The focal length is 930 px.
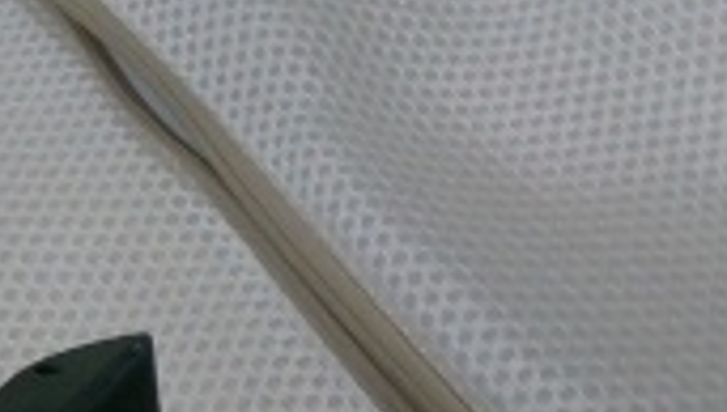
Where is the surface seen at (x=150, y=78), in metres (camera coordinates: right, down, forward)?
(-0.044, -0.026, 0.210)

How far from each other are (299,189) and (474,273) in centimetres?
3.9

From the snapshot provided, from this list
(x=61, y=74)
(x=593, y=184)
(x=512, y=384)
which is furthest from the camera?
(x=61, y=74)

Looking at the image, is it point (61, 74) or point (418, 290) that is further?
point (61, 74)

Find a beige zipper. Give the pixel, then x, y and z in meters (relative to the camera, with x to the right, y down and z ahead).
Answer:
(372,341), at (0.002, 0.026, 0.174)

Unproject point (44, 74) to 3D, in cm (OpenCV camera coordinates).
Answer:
(-6.9, -2.8, 21.9)

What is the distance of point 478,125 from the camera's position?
0.649ft

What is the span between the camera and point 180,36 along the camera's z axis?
0.211 m

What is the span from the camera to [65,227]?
201 mm

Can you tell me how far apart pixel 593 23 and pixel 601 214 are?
0.045 m

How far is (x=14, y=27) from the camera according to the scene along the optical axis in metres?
0.226

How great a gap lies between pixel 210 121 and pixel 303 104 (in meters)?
0.020

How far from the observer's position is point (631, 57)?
19.6 centimetres

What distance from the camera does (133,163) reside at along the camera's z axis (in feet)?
0.670

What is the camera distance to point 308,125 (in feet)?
0.644

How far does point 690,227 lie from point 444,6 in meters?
0.074

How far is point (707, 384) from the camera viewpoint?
6.26 inches
